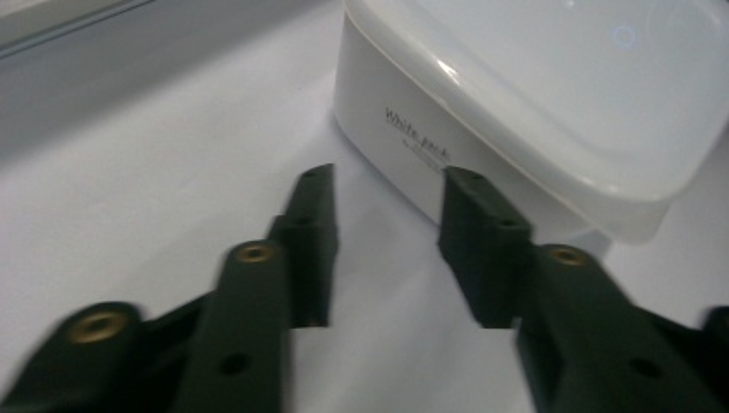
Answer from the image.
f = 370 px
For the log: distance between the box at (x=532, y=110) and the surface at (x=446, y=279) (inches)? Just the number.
2.7
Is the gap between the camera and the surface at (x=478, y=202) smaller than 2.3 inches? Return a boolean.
False
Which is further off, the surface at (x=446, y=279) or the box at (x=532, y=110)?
surface at (x=446, y=279)
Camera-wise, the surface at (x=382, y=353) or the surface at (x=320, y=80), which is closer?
surface at (x=382, y=353)
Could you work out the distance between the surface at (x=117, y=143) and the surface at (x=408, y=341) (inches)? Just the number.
5.0
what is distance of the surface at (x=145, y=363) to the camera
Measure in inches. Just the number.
2.4
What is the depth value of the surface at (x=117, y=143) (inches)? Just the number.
5.4
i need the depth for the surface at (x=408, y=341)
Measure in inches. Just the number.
4.9
